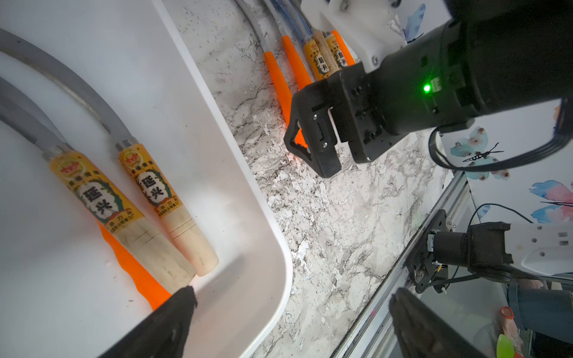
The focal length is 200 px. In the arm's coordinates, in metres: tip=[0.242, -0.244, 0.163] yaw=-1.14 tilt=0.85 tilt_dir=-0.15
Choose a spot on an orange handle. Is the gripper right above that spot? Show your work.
Orange handle: at (345, 52)
Spot straight below the gripper: (220, 258)
Offset right in the image ≈ 0.190 m
Offset up in the image ≈ 0.311 m
Image right, in the arm's axes = (cos(yaw), sin(yaw)) = (cos(-1.14), sin(-1.14)) = (0.418, -0.909)
Image up, in the arm's axes = (-sin(yaw), cos(yaw)) = (0.909, 0.418)
Move = offset right · image right + offset up · image up = 0.190 · (0.418, -0.909) + 0.311 · (0.909, 0.418) = (0.362, -0.043) m
New position = tip + move = (0.242, -0.244) + (0.362, -0.043) = (0.604, -0.287) m
Distance to move = √(0.362² + (-0.043)²) = 0.365 m
Lined up (within 0.02 m)? 0.365 ≥ 0.02, so no
